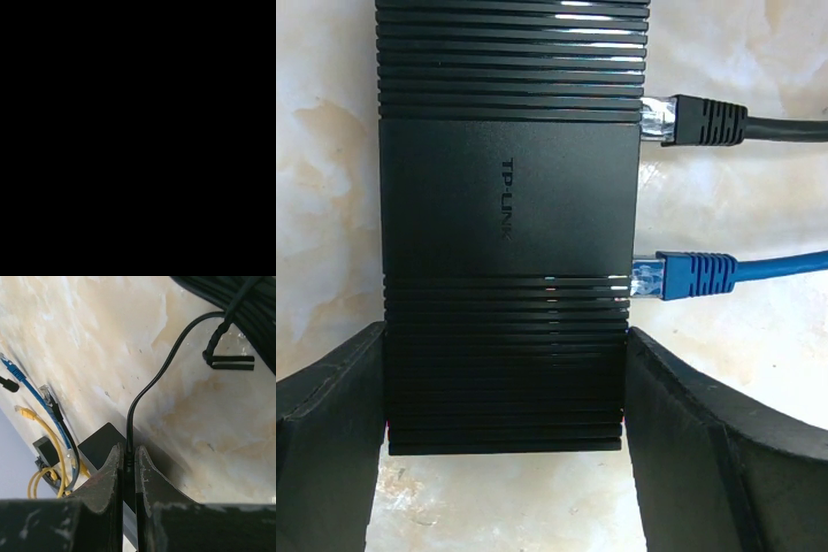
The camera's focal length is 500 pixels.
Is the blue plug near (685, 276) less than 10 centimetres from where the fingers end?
yes
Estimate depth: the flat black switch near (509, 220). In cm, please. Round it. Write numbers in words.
thirteen centimetres
